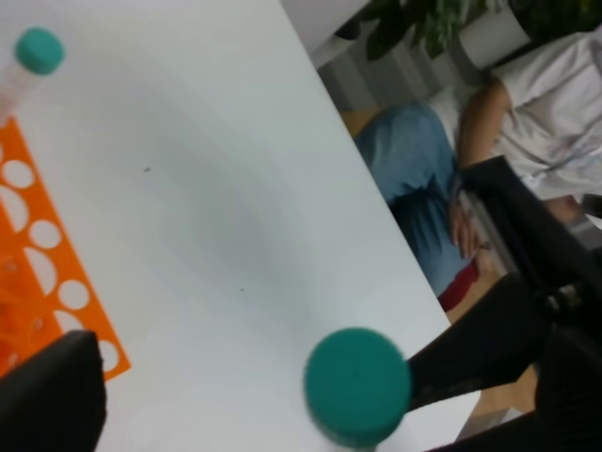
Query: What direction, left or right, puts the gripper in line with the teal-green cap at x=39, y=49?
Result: left
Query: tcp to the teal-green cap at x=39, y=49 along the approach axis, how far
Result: around 16.1 cm
